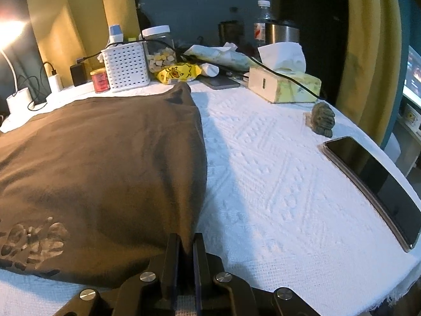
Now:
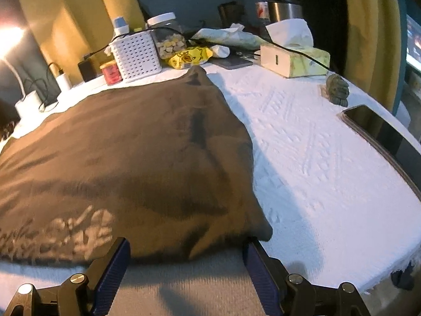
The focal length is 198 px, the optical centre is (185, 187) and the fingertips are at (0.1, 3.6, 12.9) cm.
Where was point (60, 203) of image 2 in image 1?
[25, 208]
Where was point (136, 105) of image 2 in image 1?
[114, 118]
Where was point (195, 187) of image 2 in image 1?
[145, 215]
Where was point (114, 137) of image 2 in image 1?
[85, 149]
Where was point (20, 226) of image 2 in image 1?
out of view
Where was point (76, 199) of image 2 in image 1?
[39, 208]
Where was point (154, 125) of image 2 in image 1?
[124, 142]
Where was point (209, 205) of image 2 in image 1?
[154, 235]
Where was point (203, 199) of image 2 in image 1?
[150, 229]
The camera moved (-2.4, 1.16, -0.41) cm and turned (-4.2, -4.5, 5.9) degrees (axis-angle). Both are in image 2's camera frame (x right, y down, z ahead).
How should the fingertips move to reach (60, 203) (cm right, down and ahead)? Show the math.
Match in image 1: (25, 208)
Lens distortion: too large to triangulate
Depth ~ 17.8 cm
Right of the camera ~ -13.3 cm
Down from the camera ~ 1.7 cm
Offset = (right, down, depth) - fingertips = (-13.3, 1.7, 17.8) - (0.1, 3.6, 12.9) = (-13.4, -1.9, 4.9) cm
Is that point where the fingertips would close? no
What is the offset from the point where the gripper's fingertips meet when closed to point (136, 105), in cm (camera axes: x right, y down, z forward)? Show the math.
Match in image 1: (114, 118)
Lens distortion: too large to triangulate
Depth ~ 26.2 cm
Right of the camera ~ -7.1 cm
Down from the camera ~ -11.8 cm
Offset = (right, down, depth) - fingertips = (-7.1, -11.8, 26.2) - (0.1, 3.6, 12.9) = (-7.2, -15.4, 13.3) cm
Is that point where the fingertips would close? no
